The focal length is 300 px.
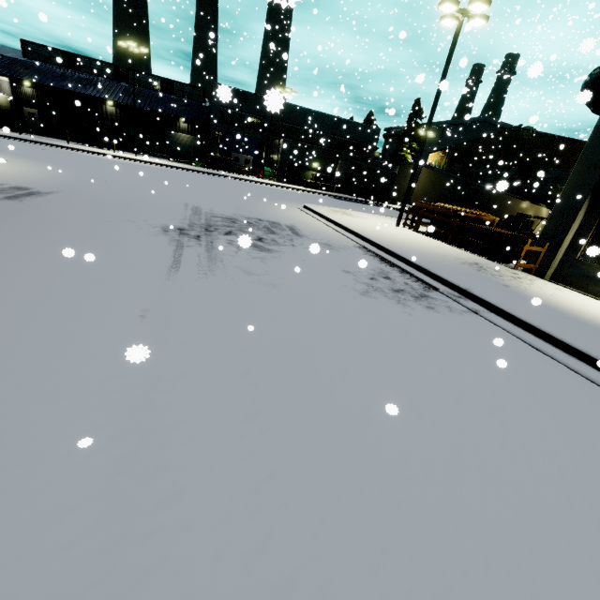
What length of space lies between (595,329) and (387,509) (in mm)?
7200

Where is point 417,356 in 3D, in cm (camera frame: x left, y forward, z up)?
(-175, 447, -84)

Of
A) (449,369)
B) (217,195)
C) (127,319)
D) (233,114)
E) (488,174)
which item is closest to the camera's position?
(127,319)

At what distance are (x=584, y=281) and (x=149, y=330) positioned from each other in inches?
537

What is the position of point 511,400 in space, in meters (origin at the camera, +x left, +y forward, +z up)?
(-2.73, 3.88, -1.30)

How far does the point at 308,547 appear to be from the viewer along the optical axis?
1933 millimetres

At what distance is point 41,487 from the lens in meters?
1.96

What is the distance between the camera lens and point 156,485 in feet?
6.91

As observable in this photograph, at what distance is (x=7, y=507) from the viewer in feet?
5.99

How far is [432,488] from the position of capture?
98.1 inches

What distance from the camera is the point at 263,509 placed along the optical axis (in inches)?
82.5

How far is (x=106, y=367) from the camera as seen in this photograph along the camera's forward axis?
3057mm

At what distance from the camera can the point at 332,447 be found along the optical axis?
2674 millimetres

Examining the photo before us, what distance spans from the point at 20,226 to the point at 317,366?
23.7 ft

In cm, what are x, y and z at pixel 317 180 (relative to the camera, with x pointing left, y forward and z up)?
(-220, 3809, 1518)

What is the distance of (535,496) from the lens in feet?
8.57

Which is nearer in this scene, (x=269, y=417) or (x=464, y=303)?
(x=269, y=417)

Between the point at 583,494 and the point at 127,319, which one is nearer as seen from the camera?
the point at 583,494

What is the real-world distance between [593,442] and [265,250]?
7.20m

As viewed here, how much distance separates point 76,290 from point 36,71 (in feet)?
167

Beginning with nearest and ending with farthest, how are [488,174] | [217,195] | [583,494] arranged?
[583,494] < [217,195] < [488,174]

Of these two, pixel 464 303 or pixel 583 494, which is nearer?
pixel 583 494

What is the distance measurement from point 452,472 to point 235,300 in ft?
12.3
